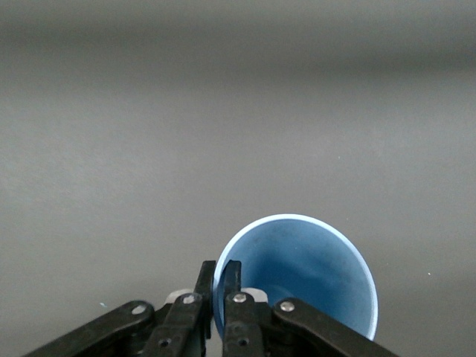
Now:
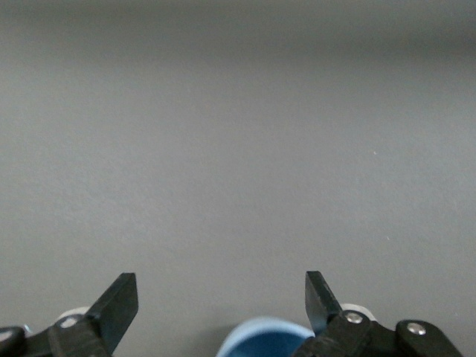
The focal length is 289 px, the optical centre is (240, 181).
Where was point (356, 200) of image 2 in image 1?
[326, 194]
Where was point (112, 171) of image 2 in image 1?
[146, 186]
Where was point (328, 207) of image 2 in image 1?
[307, 201]
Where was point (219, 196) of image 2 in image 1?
[230, 199]
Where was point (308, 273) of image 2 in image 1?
on the gripper
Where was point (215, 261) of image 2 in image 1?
hidden
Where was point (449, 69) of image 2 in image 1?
[392, 87]
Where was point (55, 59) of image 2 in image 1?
[77, 90]
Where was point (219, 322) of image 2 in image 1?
hidden
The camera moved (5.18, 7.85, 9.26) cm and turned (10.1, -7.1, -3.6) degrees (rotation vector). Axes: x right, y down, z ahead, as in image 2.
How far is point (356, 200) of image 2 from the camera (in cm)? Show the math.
In image 1: (326, 194)
Lens distortion: small
With the camera's turn undone = (326, 194) rotated by (-10.1, 7.1, 3.6) degrees = (367, 255)
Shift in y = 255 − 200 = 55 px
Pixels from centre = 255 − 181 = 74 px
Depth = (focal length × move down − pixels from centre × move ahead) ÷ shift = (289 × 7.85 − 74 × 9.26) ÷ 55 = (2268.65 − 685.24) ÷ 55 = 1583.41 ÷ 55 = 28.8 cm
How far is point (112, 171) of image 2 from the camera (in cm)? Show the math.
In image 1: (146, 186)
Lens distortion: small
With the camera's turn undone = (146, 186) rotated by (-10.1, 7.1, 3.6) degrees = (181, 232)
Shift in x = 181 − 112 = 69 px
Pixels from centre = 181 − 240 = -59 px
Depth = (focal length × move right − pixels from centre × move ahead) ÷ shift = (289 × 5.18 − (-59) × 9.26) ÷ 69 = (1497.02 − (-546.34)) ÷ 69 = 2043.36 ÷ 69 = 29.6 cm
